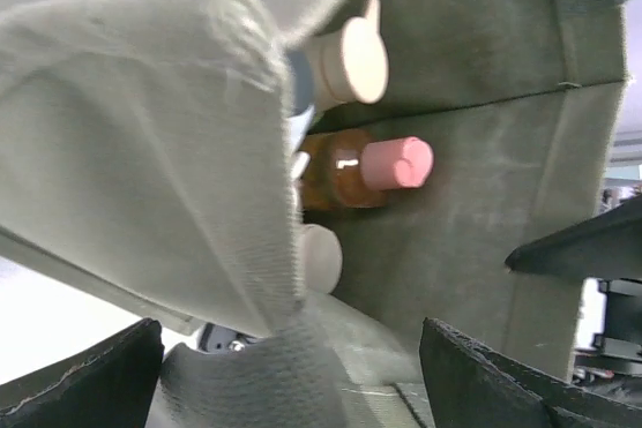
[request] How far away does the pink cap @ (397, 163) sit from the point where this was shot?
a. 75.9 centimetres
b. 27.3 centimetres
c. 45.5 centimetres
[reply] b
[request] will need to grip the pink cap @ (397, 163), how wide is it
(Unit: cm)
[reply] 2.9 centimetres.
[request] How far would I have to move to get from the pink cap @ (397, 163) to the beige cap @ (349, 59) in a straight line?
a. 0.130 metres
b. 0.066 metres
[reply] b
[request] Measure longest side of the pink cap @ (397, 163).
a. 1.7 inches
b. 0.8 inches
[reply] a
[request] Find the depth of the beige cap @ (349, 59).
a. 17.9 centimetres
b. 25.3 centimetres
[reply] b
